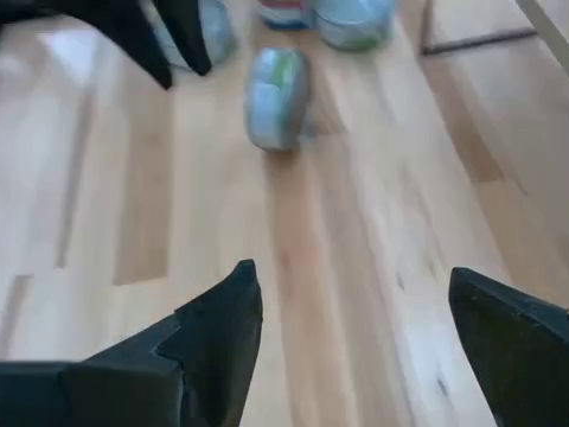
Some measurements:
what is distance of the spot at pixel (539, 380) to the camera
Give it in m. Reply in plain English.
The camera is 0.064 m from the spot at pixel (539, 380).
What's the distance from my viewpoint to the spot at pixel (401, 318)? Give it in m. Reply in plain English.
Around 0.272 m.
Which is further into the scene, the spot at pixel (317, 318) or the spot at pixel (445, 409)? Reply in plain English.
I think the spot at pixel (317, 318).
What's the depth of the spot at pixel (89, 44) in this frame? Give it in m. Reply in plain English.
Around 0.506 m.
Please tell me the depth of the spot at pixel (139, 234) as seen from the camera. Give it in m. Reply in plain English.
0.349 m, roughly.
Estimate the camera's range to the spot at pixel (408, 312). Give it in m. Reply in plain English.
Depth: 0.273 m.
